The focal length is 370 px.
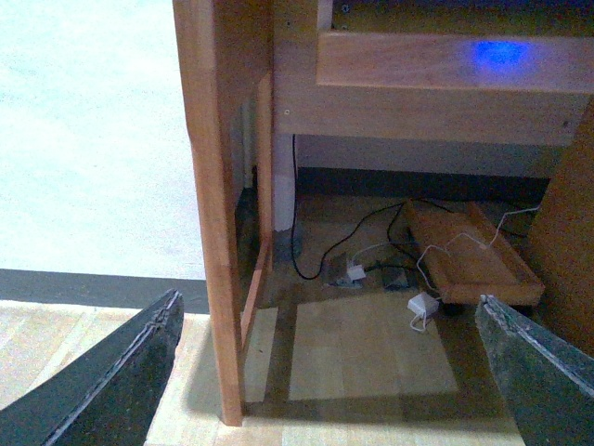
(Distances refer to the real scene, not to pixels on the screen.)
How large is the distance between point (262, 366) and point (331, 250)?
430 millimetres

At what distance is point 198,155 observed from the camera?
0.41 meters

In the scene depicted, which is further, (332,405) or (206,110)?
(332,405)

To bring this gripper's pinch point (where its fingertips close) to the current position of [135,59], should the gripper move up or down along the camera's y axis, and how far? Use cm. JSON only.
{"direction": "up", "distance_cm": 29.8}

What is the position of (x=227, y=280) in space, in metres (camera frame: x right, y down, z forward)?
(-0.092, 0.069, 0.496)

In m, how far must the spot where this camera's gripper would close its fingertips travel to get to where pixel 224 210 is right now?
0.36

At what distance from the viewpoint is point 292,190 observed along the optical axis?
37.20 inches

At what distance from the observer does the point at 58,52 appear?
1.970ft

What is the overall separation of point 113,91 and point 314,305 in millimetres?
631

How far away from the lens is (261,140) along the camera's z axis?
0.79 meters

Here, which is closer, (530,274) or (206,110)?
(206,110)

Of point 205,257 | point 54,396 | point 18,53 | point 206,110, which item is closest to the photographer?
point 54,396

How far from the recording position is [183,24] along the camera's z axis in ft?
1.10

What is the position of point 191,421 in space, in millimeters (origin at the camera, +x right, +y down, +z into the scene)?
(-196, 359, 685)

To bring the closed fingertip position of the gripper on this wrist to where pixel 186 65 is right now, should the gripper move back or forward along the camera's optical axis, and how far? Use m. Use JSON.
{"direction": "forward", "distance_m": 0.251}

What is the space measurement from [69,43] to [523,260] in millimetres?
1068

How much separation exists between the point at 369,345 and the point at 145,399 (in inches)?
31.82

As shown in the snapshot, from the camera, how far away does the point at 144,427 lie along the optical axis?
3.16 inches

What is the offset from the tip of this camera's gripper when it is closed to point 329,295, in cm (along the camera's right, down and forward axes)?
(7.5, 15.2, 85.4)

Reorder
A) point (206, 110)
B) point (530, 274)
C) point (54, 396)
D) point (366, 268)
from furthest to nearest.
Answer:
point (366, 268) → point (530, 274) → point (206, 110) → point (54, 396)

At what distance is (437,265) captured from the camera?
0.91 m

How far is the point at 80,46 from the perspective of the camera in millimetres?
596

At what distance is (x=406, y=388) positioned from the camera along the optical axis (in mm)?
746

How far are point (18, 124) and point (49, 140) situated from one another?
0.06 m

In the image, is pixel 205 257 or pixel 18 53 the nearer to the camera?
pixel 205 257

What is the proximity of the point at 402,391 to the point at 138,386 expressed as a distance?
76.4 cm

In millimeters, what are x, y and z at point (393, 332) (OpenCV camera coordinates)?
(228, 243, 867)
